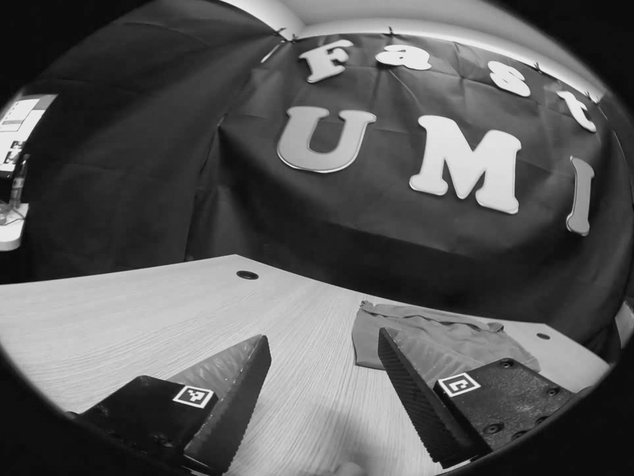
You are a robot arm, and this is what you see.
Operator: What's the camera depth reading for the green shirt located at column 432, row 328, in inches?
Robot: 12.1
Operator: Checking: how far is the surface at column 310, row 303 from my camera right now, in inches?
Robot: 14.4
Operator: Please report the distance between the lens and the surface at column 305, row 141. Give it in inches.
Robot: 22.6
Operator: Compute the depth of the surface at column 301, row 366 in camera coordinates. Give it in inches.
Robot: 7.2
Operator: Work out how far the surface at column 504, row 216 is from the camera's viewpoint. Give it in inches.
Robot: 15.5
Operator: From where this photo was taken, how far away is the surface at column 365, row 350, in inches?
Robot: 9.0
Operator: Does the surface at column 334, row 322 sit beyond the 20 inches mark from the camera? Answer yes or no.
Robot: no
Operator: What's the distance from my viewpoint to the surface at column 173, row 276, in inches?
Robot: 11.9
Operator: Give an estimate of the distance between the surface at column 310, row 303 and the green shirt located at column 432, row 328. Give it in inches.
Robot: 9.2
